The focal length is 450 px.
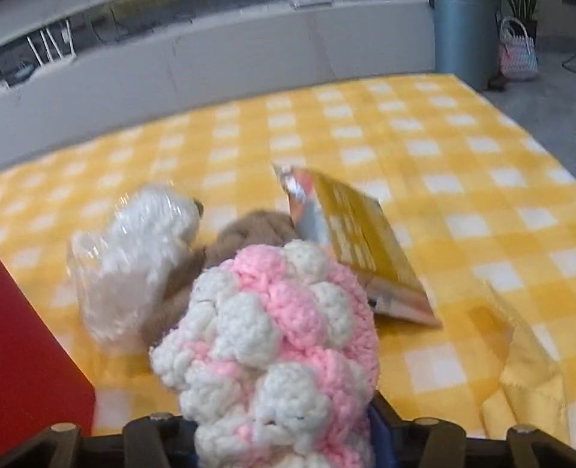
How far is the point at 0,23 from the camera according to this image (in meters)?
1.539

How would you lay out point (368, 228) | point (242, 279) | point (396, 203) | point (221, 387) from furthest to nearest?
point (396, 203) → point (368, 228) → point (242, 279) → point (221, 387)

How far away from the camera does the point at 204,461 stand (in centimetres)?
9.0

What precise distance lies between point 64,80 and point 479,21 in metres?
1.541

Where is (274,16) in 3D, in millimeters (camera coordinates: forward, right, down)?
(1519, -52, -803)

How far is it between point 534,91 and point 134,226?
5.590 feet

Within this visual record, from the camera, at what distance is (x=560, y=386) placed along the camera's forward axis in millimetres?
192

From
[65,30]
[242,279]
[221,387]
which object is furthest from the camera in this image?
[65,30]

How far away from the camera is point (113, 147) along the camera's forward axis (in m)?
0.520

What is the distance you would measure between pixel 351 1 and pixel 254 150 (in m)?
1.402

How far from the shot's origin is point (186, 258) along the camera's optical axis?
250mm

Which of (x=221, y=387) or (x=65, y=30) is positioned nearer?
(x=221, y=387)

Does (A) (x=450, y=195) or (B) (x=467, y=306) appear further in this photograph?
(A) (x=450, y=195)

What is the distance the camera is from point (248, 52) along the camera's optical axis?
159.3 centimetres

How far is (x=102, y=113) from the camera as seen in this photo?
165.5cm

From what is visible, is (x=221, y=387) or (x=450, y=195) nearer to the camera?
(x=221, y=387)

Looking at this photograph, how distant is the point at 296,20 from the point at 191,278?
1528 millimetres

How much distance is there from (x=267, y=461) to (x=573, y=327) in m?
0.229

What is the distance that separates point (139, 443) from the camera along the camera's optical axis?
0.079 m

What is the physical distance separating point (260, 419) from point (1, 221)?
0.471 meters

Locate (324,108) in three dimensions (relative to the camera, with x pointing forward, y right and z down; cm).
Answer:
(50.2, 4.1, -14.4)

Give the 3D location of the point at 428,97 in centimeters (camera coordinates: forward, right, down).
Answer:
(50.2, 16.4, -16.6)

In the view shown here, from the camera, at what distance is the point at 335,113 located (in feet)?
1.598
